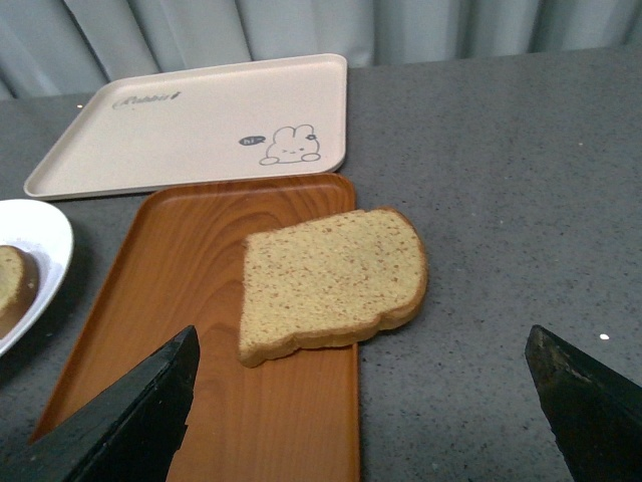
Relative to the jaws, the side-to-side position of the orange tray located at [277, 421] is 37 millimetres to the left.
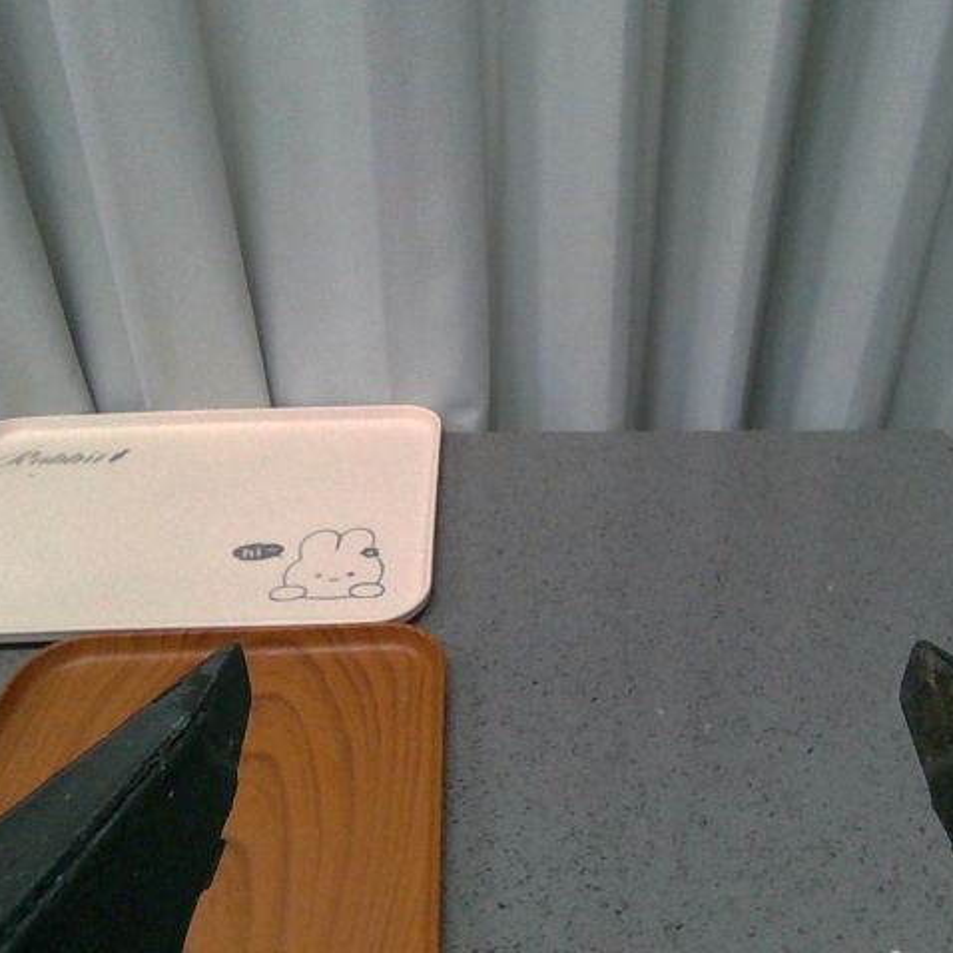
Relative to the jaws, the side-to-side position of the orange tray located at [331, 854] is 76 millimetres to the left.
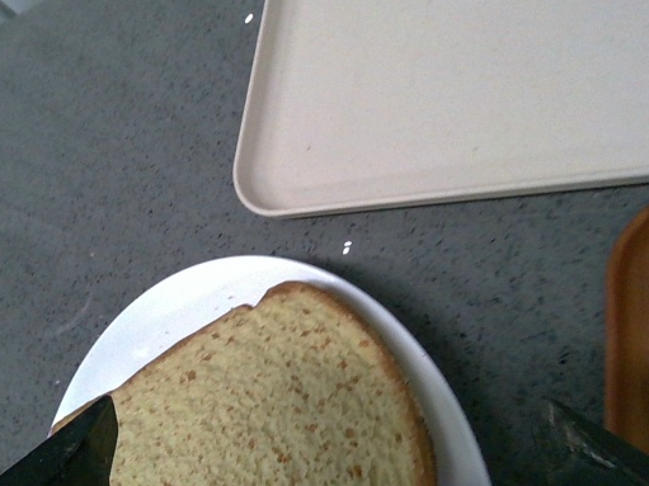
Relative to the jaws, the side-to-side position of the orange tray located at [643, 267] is 103 millimetres to the right.
